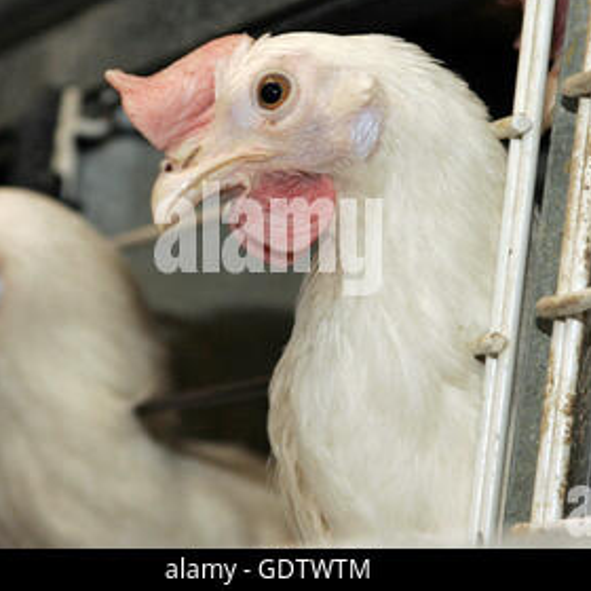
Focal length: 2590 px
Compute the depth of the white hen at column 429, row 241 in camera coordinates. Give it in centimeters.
74.4

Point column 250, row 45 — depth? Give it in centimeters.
75.1

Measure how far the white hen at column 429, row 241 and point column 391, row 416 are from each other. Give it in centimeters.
5.2

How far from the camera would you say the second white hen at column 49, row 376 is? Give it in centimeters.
94.7

